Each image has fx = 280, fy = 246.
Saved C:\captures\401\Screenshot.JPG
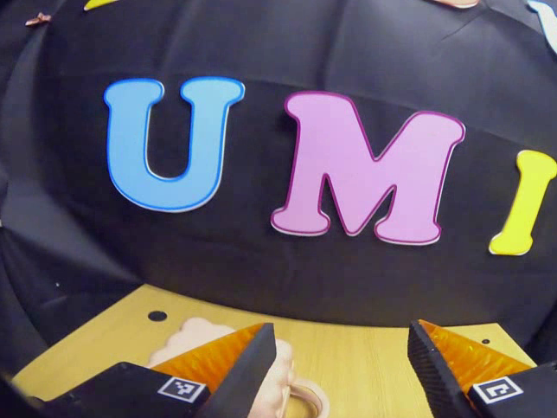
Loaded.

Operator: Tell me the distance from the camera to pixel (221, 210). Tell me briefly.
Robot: Roughly 59.7 centimetres from the viewpoint.
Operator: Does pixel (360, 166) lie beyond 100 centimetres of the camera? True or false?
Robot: false
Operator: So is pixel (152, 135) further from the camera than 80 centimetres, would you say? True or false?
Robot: false
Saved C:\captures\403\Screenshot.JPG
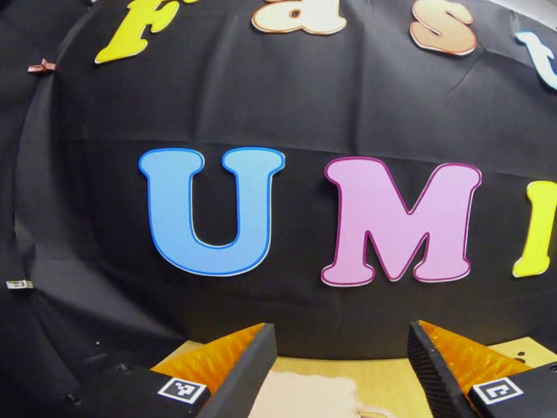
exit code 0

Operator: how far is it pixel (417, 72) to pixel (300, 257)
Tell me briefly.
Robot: I get 55.1 centimetres.
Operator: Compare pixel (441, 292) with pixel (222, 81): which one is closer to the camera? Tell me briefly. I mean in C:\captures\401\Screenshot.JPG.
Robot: pixel (222, 81)
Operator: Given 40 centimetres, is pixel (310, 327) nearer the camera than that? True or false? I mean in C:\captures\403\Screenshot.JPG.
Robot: false
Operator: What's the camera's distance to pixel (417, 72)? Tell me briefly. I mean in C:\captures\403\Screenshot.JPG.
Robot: I'd estimate 51.5 centimetres.
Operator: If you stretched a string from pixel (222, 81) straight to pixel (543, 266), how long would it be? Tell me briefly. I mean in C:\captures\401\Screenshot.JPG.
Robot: 101.8 centimetres or so.
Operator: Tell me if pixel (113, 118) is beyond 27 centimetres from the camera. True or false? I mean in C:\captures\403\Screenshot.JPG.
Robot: true
